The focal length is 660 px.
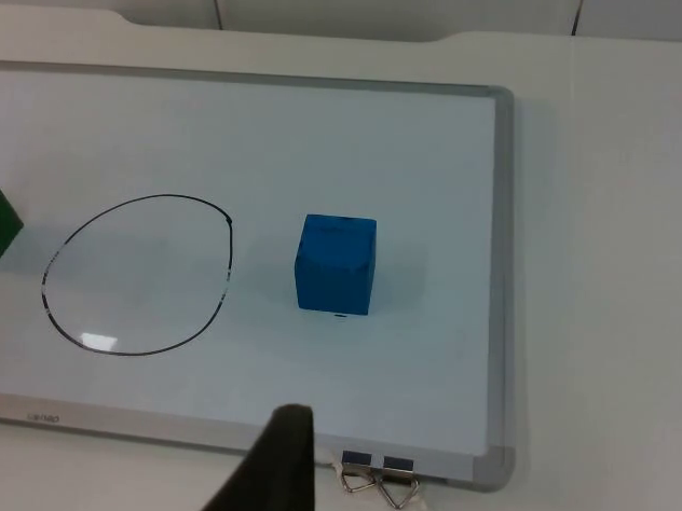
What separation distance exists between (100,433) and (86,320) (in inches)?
3.62

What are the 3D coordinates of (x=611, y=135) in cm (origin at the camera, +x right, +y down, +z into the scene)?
(24.1, -10.7, 59.5)

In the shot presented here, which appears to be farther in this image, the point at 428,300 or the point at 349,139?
the point at 349,139

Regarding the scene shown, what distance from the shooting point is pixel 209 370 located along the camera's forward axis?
446 mm

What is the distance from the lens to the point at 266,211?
54.4 cm

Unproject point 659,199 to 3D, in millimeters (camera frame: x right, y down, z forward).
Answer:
(258, -45, 540)

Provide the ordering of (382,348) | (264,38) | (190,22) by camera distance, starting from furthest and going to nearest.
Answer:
(190,22) → (264,38) → (382,348)

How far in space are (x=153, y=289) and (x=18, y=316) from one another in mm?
98

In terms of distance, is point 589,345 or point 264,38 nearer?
point 589,345

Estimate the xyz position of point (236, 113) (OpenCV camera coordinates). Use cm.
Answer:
(-9.9, -13.6, 63.4)

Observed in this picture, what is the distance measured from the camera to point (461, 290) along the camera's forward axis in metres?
0.48

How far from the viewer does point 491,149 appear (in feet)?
1.91

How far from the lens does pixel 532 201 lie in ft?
1.79

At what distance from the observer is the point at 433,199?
1.784 feet

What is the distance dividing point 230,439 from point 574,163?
37.1 centimetres

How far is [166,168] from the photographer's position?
0.59 m

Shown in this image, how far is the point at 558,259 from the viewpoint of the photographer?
503mm

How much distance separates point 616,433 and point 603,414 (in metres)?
0.01

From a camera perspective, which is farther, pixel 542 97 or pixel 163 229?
pixel 542 97

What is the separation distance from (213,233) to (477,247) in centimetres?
21.0

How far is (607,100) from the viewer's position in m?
0.63

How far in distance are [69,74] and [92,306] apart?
31.9cm

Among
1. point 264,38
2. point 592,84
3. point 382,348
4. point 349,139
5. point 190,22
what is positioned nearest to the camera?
point 382,348
